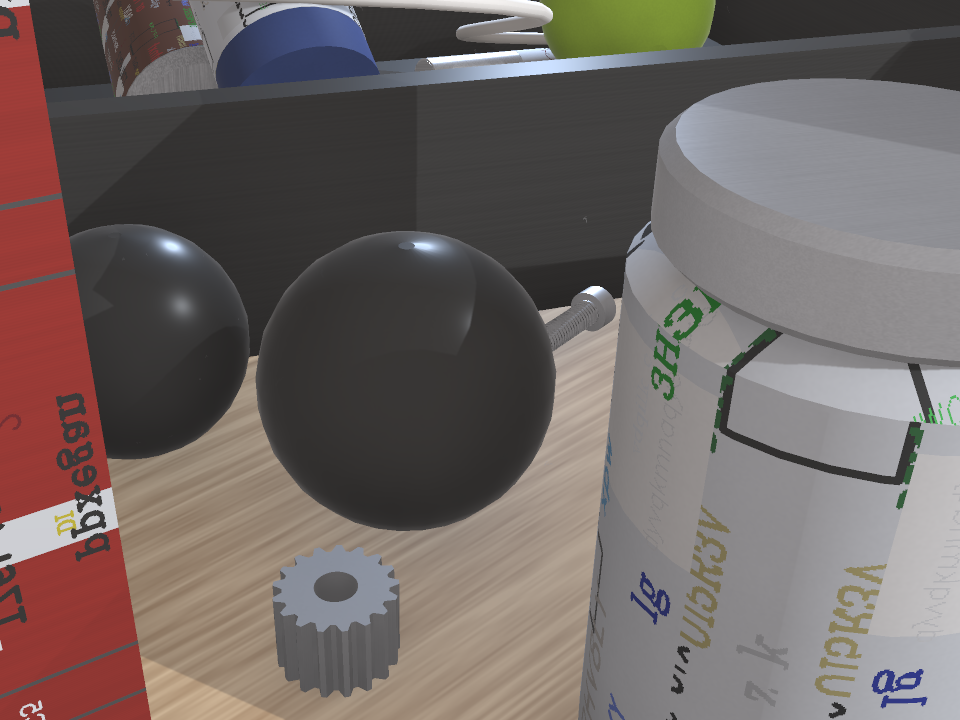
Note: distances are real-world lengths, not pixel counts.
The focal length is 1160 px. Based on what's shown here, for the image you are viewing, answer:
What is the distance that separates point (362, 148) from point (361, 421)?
10.8cm

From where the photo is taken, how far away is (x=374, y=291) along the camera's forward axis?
0.233 meters

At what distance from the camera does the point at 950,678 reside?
0.518ft

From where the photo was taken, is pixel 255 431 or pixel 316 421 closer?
pixel 316 421

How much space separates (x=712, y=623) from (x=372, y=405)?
0.089 m

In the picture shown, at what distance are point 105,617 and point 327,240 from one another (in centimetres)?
17.5

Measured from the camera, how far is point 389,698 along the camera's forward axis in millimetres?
224

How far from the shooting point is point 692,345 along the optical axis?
14.8 cm

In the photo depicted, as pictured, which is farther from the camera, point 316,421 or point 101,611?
point 316,421

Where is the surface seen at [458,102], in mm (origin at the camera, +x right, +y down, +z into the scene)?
(-6, -70, 314)

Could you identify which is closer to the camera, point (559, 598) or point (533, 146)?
point (559, 598)

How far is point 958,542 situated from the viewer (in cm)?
14.4

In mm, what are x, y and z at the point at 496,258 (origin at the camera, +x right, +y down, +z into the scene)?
(5, -30, 344)

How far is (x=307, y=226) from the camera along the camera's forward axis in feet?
1.039

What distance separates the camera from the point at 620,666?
184 mm

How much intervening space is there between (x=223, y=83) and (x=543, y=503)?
15.6 cm

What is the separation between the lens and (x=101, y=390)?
0.254 meters
